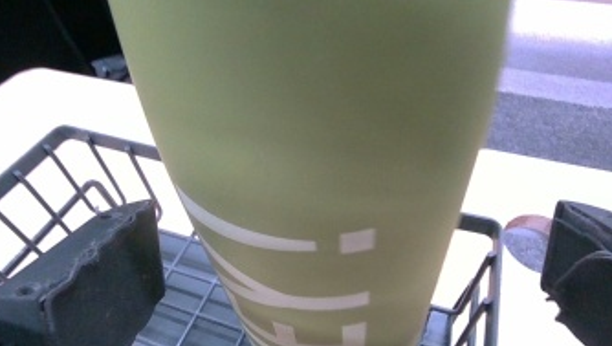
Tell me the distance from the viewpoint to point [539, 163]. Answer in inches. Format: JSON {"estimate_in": 12.4}
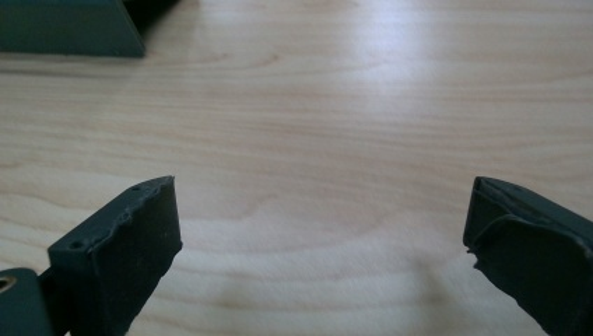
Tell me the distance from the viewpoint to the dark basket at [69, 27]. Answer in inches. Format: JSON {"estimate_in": 7.5}
